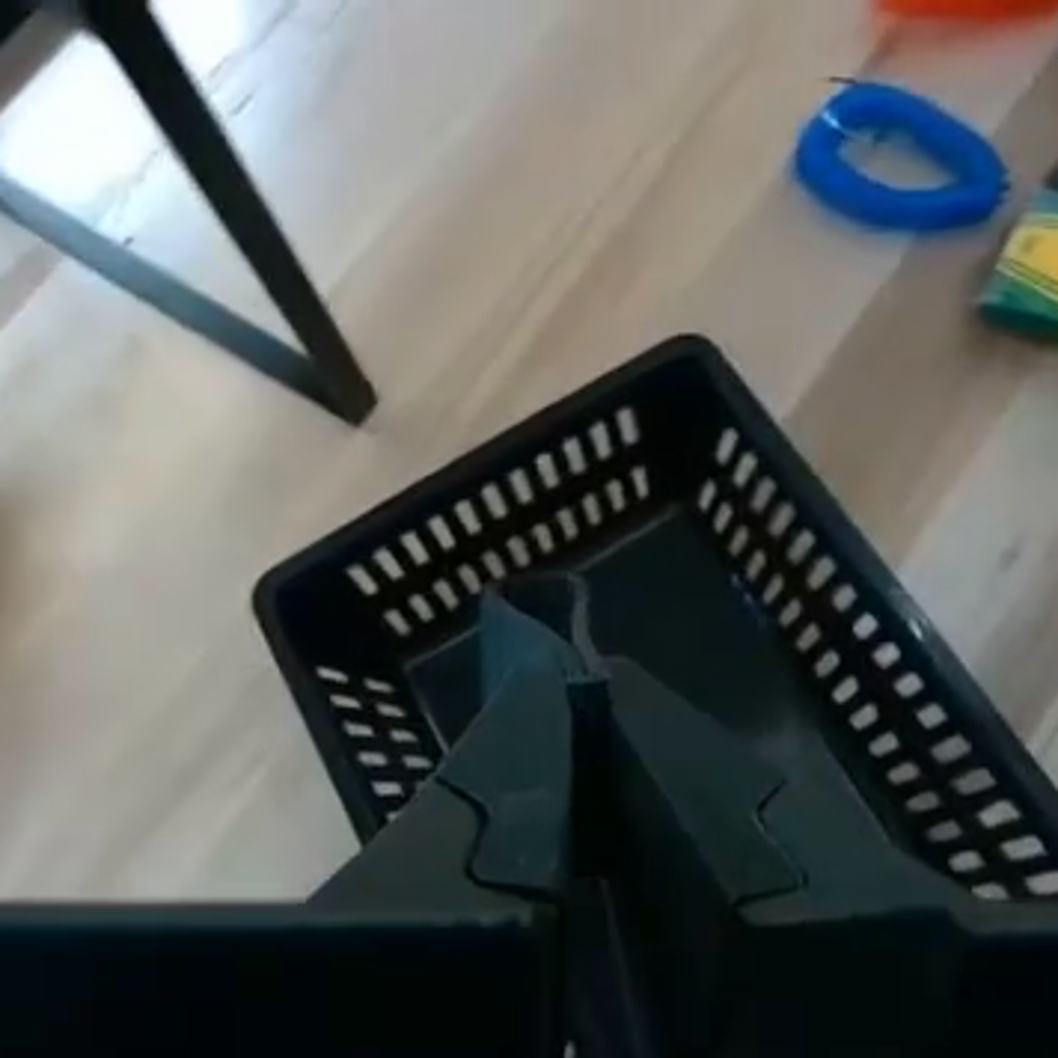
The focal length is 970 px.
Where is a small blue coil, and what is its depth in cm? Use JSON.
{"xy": [872, 108], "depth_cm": 27.4}
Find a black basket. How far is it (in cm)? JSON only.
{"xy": [646, 488], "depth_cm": 24.3}
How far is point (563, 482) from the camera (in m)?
0.224
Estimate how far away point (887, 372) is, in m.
0.256
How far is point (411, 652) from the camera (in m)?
0.245
